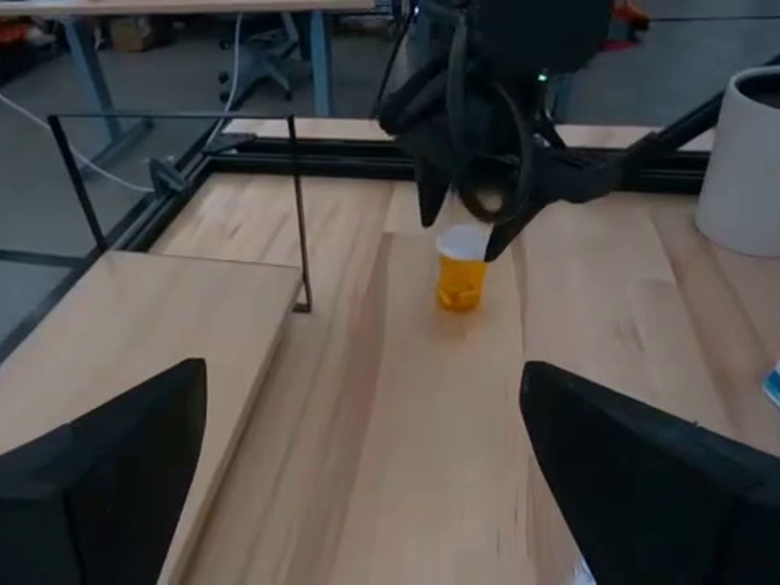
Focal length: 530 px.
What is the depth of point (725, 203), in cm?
49.8
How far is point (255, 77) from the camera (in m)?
3.47
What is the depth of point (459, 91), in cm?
29.7
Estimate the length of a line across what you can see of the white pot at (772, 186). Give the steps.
True span ≈ 17.9 cm
Edges: (769, 67), (769, 255)
Span in pixels = 255 − 67 = 188 px
